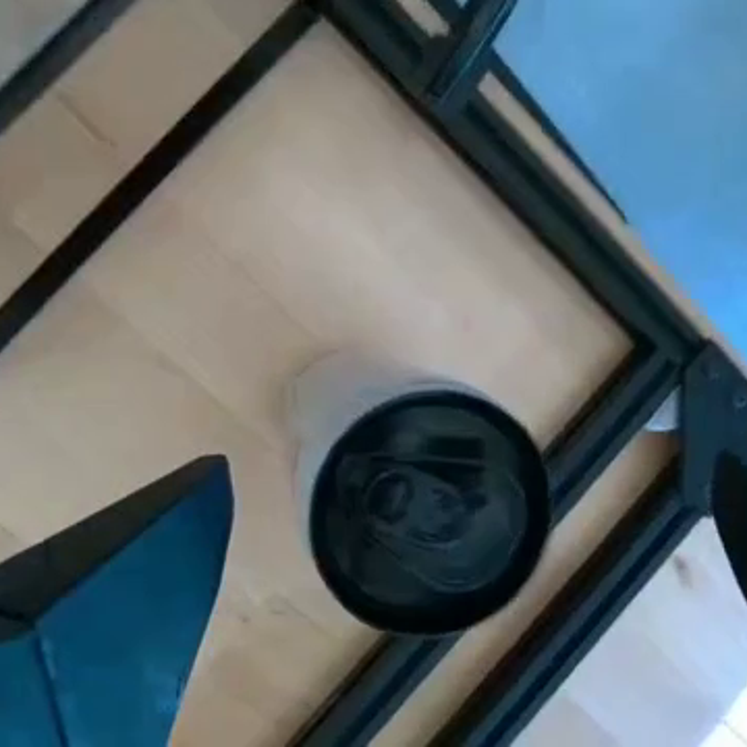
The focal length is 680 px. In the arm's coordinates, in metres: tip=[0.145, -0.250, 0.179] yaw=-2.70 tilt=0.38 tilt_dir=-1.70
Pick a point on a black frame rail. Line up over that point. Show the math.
Black frame rail: at (434, 69)
Spot straight below the gripper: (342, 398)
Error right in the picture: about 0.037 m
Error up in the picture: about 0.136 m
Picture right, in the arm's axes = (cos(yaw), sin(yaw)) = (cos(-2.70), sin(-2.70)) = (-0.904, -0.427)
Picture up, in the arm's axes = (-sin(yaw), cos(yaw)) = (0.427, -0.904)
Move = error right * picture right + error up * picture up = 0.037 * (-0.904, -0.427) + 0.136 * (0.427, -0.904) = (0.025, -0.139) m
New position = tip + move = (0.145, -0.250) + (0.025, -0.139) = (0.170, -0.389) m
Distance to move = sqrt(0.025^2 + (-0.139)^2) = 0.141 m
Lined up already (within 0.02 m)? 0.141 >= 0.02, so no
